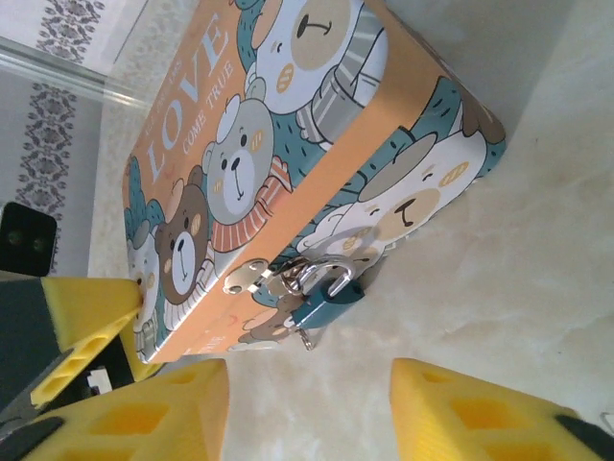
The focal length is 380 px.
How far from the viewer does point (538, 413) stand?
0.211 ft

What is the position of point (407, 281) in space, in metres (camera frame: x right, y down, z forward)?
(0.041, 0.020, 0.156)

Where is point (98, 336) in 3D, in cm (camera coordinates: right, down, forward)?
(-9.3, 4.6, 16.8)

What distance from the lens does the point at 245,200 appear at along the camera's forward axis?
12.0 cm

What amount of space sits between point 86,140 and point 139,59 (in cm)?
28.1

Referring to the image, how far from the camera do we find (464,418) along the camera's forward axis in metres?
0.072

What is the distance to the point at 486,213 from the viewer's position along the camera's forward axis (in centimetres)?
13.5

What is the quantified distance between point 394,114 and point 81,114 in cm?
80.8

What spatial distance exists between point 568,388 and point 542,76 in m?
0.100

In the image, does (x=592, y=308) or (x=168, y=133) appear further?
(x=168, y=133)

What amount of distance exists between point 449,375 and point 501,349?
0.058 meters

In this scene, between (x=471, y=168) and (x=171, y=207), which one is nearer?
(x=471, y=168)

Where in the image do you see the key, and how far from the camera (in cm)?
(305, 337), 19.7 cm

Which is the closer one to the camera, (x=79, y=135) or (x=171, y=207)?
(x=171, y=207)

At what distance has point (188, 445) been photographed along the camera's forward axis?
64mm

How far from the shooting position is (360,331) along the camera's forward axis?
0.563 feet

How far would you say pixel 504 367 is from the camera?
0.406ft

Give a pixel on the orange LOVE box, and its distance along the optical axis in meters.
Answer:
(288, 116), 0.108 meters

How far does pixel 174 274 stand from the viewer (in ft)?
0.513

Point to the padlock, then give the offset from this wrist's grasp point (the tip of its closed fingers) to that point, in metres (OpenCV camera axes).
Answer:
[323, 303], offset (0.006, -0.006, 0.065)
